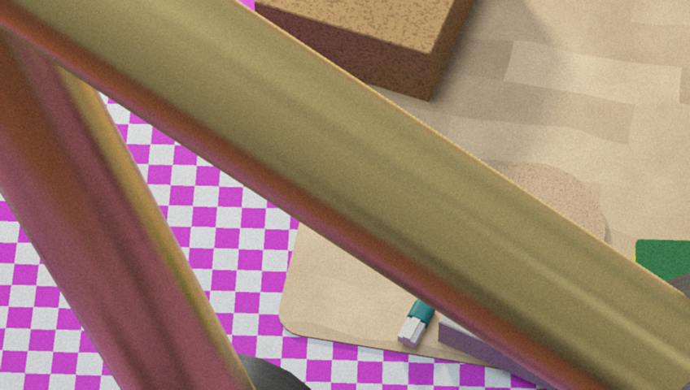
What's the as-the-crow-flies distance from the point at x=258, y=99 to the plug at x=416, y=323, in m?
0.56

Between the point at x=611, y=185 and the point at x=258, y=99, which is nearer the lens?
point at x=258, y=99

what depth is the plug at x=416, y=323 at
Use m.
1.45

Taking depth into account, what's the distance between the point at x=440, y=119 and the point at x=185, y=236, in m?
0.18

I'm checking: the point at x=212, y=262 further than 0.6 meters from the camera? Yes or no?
Yes.

